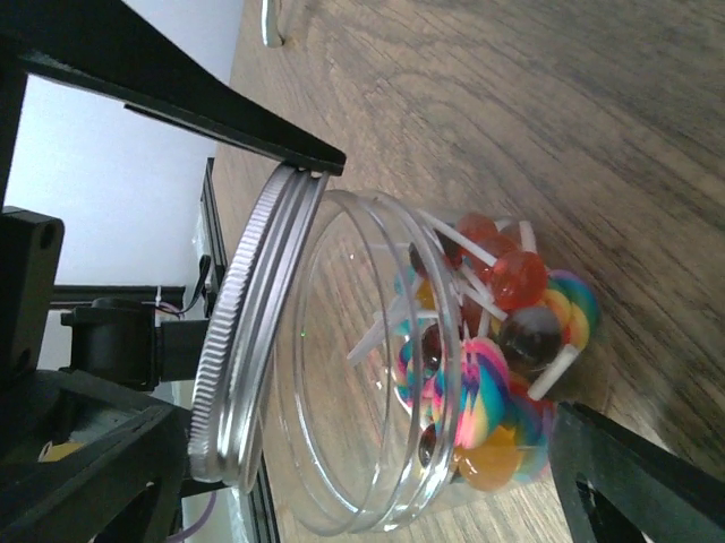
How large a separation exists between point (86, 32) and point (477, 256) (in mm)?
91

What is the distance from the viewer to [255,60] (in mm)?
417

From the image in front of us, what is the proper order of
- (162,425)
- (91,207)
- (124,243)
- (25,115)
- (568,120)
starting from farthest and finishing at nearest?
(124,243) > (91,207) > (25,115) > (568,120) > (162,425)

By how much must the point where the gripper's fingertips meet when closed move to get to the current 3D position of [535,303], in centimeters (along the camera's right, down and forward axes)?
(3.9, -2.7, 0.8)

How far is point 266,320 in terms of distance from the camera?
7.9cm

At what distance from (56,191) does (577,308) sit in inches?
27.94

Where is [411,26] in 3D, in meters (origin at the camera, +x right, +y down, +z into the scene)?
(0.022, -0.104, 0.186)

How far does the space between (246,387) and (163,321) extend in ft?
1.333

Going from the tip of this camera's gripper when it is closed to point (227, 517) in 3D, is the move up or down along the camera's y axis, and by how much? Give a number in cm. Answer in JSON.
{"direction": "down", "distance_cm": 21.9}

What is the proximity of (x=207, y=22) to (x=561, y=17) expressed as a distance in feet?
1.697

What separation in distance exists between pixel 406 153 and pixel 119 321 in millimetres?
333

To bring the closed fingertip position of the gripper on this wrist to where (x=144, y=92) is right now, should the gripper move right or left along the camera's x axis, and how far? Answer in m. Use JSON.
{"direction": "left", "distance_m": 0.043}

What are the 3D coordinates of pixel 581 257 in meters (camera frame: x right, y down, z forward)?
(0.057, -0.004, 0.114)

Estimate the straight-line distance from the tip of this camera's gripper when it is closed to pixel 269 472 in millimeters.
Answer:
285

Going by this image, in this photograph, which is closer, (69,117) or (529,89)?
(529,89)

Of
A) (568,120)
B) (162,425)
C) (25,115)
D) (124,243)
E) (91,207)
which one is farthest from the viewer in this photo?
(124,243)

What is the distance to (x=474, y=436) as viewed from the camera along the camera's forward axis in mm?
95

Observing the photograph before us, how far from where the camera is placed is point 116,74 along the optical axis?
0.081 m

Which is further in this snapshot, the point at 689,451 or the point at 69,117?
the point at 69,117

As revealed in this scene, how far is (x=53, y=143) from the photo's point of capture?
56.7 cm

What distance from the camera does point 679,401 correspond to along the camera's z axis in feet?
0.304

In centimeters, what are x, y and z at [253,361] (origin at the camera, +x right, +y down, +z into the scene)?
(-1.9, 1.6, 7.9)

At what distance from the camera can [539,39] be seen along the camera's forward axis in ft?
0.418

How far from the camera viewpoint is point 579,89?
0.116 metres

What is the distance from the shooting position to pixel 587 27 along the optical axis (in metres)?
0.114

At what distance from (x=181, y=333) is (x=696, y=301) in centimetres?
43.0

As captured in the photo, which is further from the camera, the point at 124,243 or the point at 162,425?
the point at 124,243
